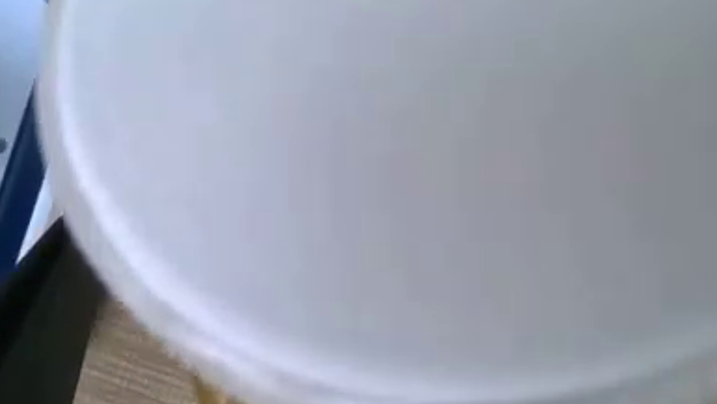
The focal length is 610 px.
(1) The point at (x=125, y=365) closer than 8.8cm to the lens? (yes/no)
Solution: No
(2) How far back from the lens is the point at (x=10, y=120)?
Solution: 14cm
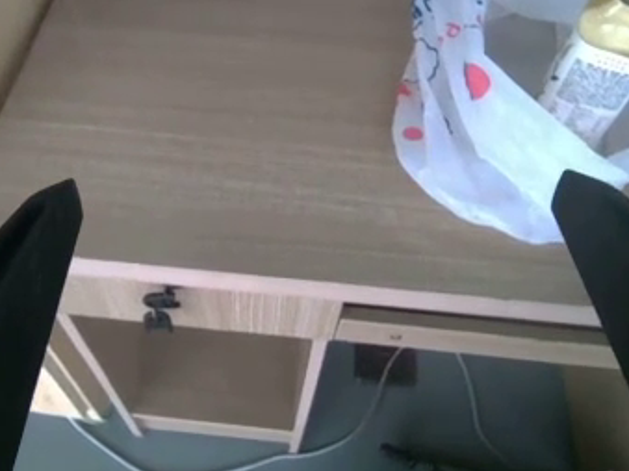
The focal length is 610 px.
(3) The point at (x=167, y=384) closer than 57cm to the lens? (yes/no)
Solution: No
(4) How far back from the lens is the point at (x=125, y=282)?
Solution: 49cm
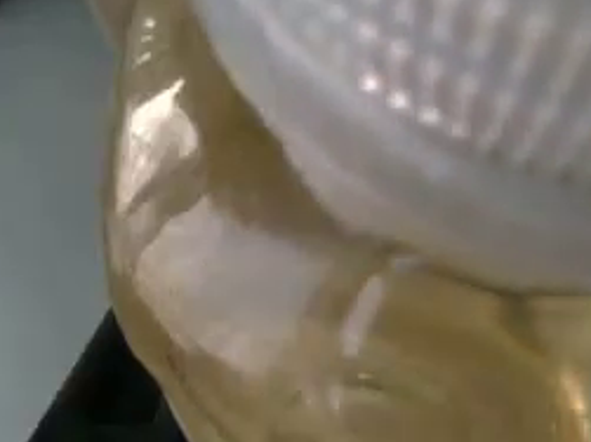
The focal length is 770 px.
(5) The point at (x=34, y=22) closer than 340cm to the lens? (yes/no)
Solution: Yes
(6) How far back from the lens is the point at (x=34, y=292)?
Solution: 172cm
